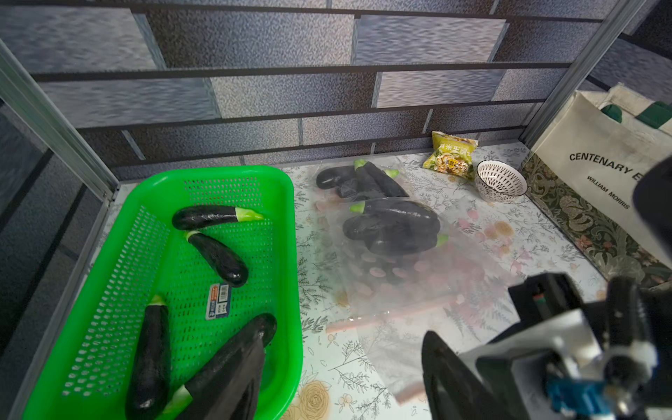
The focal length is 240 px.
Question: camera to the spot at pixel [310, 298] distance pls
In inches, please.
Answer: 16

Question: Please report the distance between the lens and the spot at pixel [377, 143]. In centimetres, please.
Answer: 67

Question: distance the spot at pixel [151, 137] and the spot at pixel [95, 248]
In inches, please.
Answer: 9

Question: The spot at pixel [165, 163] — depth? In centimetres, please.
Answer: 54

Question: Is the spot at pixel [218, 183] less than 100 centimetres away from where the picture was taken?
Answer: Yes.

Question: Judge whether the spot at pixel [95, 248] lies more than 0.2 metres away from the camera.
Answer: Yes.

